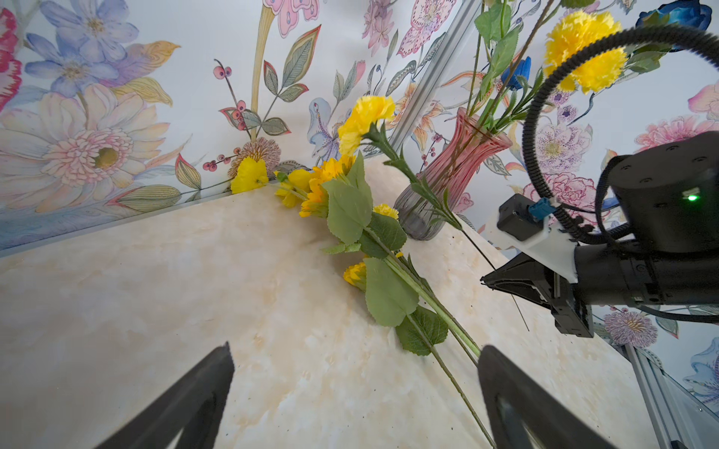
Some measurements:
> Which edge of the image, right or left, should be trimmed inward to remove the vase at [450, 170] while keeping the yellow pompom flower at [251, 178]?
right
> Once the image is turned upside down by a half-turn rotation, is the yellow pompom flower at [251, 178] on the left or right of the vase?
right
